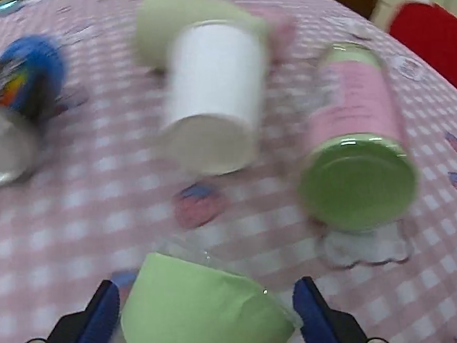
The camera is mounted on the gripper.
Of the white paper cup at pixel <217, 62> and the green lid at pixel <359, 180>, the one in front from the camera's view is the green lid.
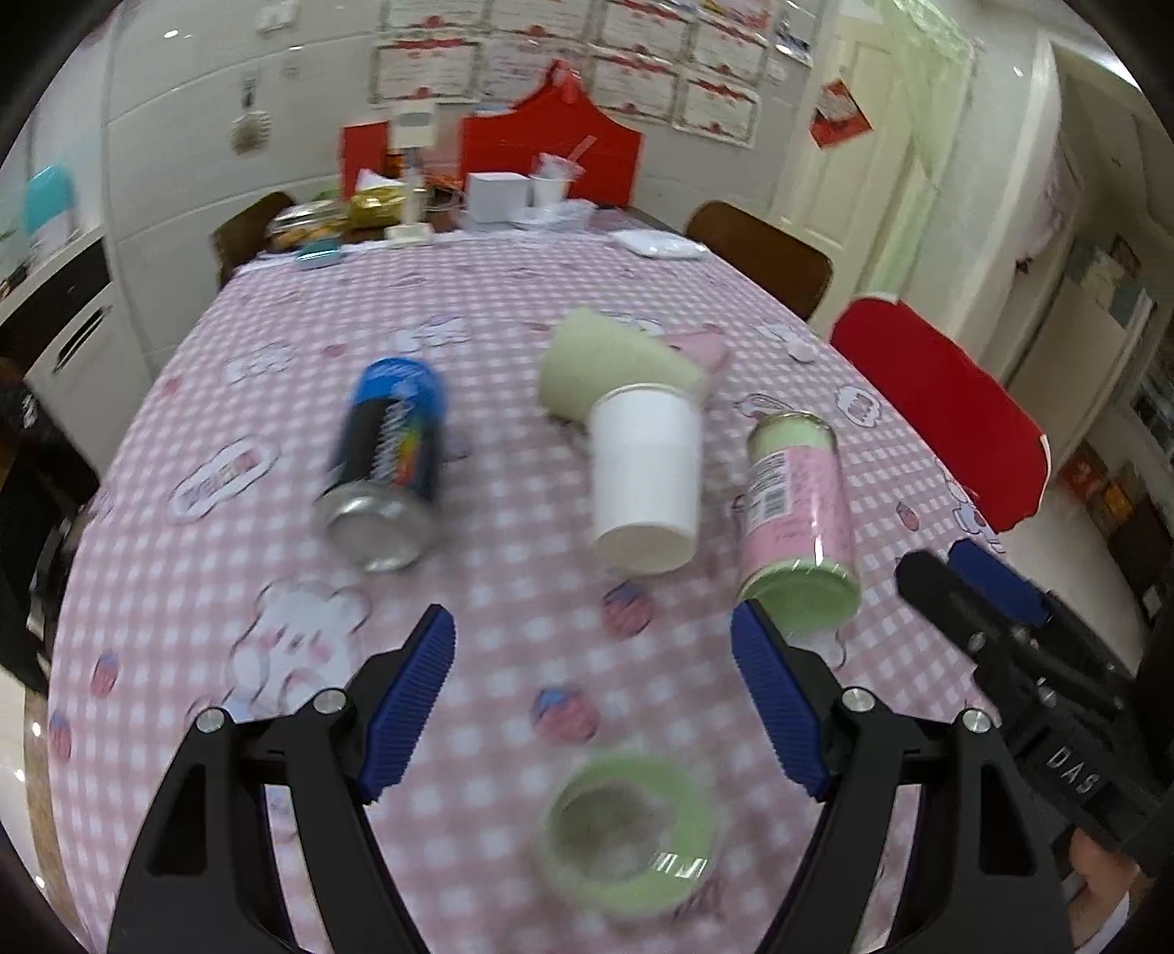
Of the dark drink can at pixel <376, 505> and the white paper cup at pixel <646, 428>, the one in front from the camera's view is the dark drink can.
